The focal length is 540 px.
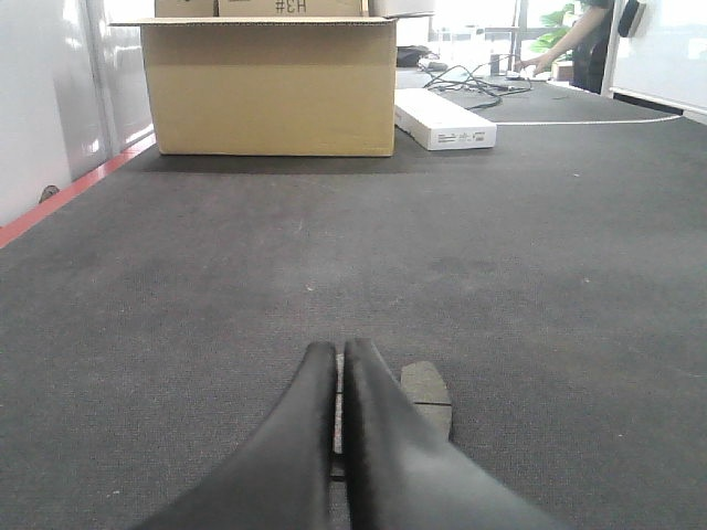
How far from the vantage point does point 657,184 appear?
86.1 centimetres

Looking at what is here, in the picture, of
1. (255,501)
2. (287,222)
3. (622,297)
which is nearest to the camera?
(255,501)

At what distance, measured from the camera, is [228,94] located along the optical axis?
1.007 m

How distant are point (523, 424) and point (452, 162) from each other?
698mm

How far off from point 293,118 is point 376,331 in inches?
25.32

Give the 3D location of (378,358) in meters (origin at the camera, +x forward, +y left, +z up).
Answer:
(0.113, -0.008, -0.024)

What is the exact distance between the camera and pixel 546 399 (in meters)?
0.387

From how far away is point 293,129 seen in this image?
1.030 meters

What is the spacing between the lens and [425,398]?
373 mm

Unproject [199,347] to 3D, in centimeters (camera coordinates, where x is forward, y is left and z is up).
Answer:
(45.0, 11.5, -8.6)

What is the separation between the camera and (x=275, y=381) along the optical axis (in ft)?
1.332

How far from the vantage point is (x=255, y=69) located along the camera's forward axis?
98.7cm

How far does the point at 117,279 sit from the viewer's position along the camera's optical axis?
56.5cm

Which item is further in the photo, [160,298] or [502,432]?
[160,298]

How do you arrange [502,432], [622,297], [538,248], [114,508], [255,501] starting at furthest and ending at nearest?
[538,248], [622,297], [502,432], [114,508], [255,501]

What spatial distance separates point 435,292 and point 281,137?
594mm

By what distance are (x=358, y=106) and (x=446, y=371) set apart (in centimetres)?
68.8

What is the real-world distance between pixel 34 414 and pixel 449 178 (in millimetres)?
696

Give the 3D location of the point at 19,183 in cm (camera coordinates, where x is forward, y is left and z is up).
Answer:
(79.2, 45.9, 8.3)

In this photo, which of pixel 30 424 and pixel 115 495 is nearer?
pixel 115 495

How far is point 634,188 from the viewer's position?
84.3 cm

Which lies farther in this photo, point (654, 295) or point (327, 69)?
point (327, 69)

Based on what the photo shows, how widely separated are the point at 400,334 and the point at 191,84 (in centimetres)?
72.2
